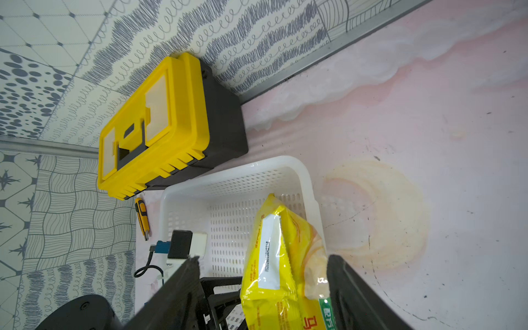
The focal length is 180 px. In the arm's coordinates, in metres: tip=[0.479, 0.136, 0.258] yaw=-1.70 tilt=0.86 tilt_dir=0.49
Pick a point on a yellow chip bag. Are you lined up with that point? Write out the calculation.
Yellow chip bag: pixel (285, 292)
Where the gripper would land, going straight down: (319, 238)
Error right in the picture ≈ -0.023 m
Error up in the picture ≈ -0.039 m
Picture right, in the arm's axes = (cos(yaw), sin(yaw)) = (cos(-1.70), sin(-1.70)) = (-0.129, -0.992)
Picture up, in the arm's axes = (-sin(yaw), cos(yaw)) = (0.992, -0.129)
Move = error right × picture right + error up × picture up = -0.023 × (-0.129, -0.992) + (-0.039) × (0.992, -0.129) = (-0.036, 0.028) m
Goal = tip + move = (0.479, 0.136) + (-0.036, 0.028) = (0.443, 0.164) m
Length of the move = √((-0.036)² + 0.028²) = 0.046 m
Lined up (within 0.02 m)? 0.046 ≥ 0.02, so no
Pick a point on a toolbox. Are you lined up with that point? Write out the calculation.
Toolbox: pixel (175, 132)
Where the gripper would land, going straight down: (319, 238)
Error right in the picture ≈ -0.199 m
Error up in the picture ≈ 0.124 m
Picture right, in the arm's axes = (cos(yaw), sin(yaw)) = (cos(-1.70), sin(-1.70)) = (-0.129, -0.992)
Picture up, in the arm's axes = (-sin(yaw), cos(yaw)) = (0.992, -0.129)
Move = error right × picture right + error up × picture up = -0.199 × (-0.129, -0.992) + 0.124 × (0.992, -0.129) = (0.149, 0.181) m
Goal = tip + move = (0.479, 0.136) + (0.149, 0.181) = (0.628, 0.317) m
Length of the move = √(0.149² + 0.181²) = 0.234 m
Lined up (within 0.02 m)? 0.234 ≥ 0.02, so no
